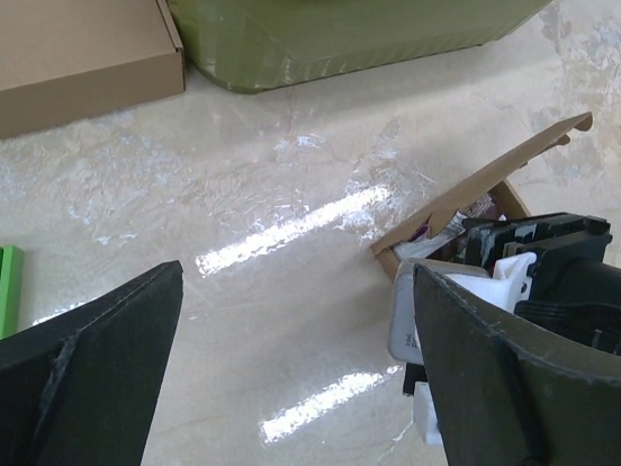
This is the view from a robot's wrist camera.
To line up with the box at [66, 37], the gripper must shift left.
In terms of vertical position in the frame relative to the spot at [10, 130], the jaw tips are further down.
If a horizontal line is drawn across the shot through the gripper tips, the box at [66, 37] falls above it.
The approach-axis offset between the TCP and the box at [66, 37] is 0.180m.
